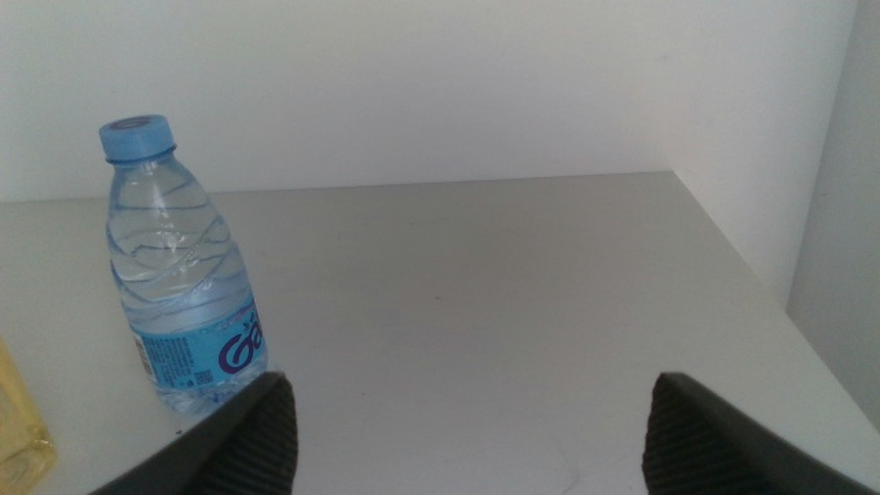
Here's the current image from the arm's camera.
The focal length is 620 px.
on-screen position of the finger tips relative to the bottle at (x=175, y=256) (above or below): below
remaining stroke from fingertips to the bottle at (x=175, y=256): 18.3 cm
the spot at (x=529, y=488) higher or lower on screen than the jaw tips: lower
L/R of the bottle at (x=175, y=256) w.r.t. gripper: left
